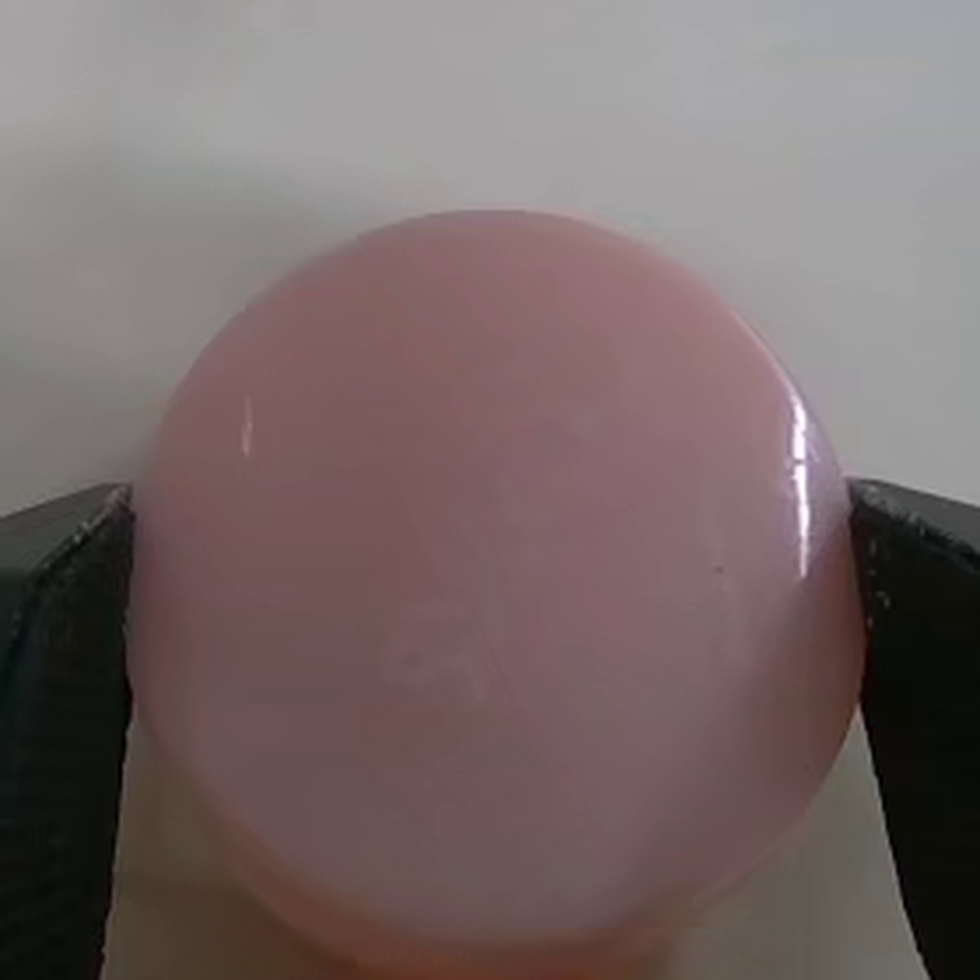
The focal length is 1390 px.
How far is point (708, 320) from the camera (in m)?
0.099
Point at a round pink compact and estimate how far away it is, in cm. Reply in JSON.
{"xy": [502, 617], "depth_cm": 8.9}
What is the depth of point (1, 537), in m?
0.089
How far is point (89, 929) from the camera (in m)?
0.086
